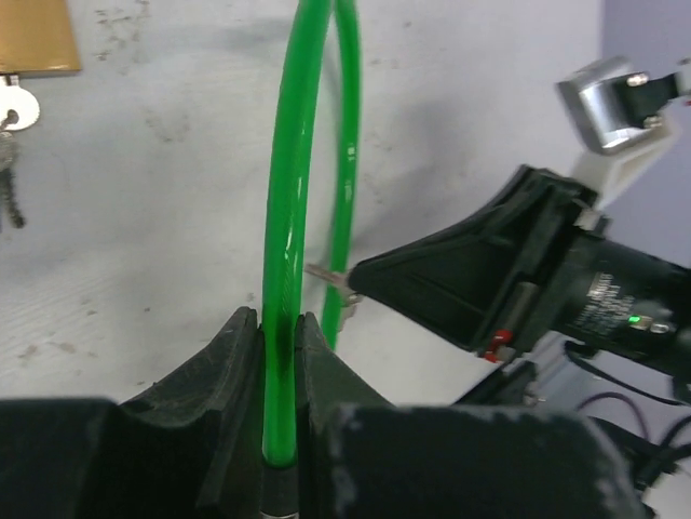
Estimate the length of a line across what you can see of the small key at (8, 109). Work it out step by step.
Actual span ≈ 2.2 cm
Edges: (8, 75), (8, 130)
Span in pixels = 130 - 75 = 55 px
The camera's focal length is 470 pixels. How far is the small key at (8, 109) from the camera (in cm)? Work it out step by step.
Distance from the camera = focal length · actual span / span in pixels = 470 · 2.2 / 55 = 18.8 cm
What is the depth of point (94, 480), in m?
0.031
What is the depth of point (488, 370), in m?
0.484
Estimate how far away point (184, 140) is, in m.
0.248
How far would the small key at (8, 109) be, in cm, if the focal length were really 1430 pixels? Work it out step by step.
Distance from the camera = focal length · actual span / span in pixels = 1430 · 2.2 / 55 = 57.2 cm
